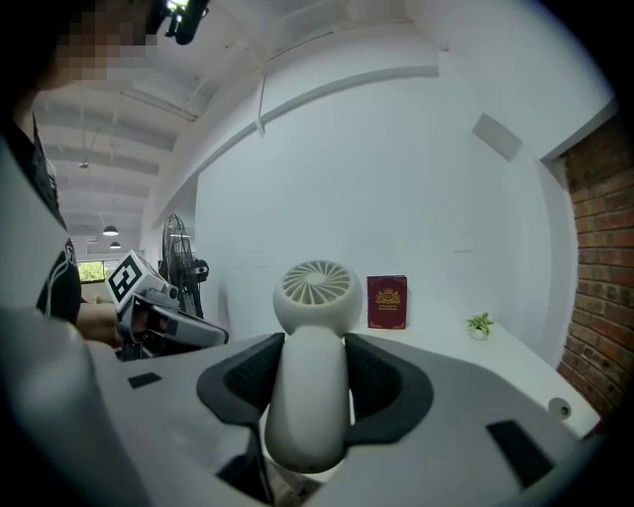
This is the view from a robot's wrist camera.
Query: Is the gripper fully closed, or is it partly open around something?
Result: Partly open, around an object
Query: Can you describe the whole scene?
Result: A gripper with dark jaws holds a pale handheld fan in front of a white table. A dark red booklet with a gold emblem and a small green plant are on the table, against a white wall with brick at the right. On the left, a person is partly visible with a device bearing a black-and-white marker, and a black fan stands behind.
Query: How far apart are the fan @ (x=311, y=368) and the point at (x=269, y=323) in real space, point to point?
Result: Around 924 mm.
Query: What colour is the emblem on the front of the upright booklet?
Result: Gold
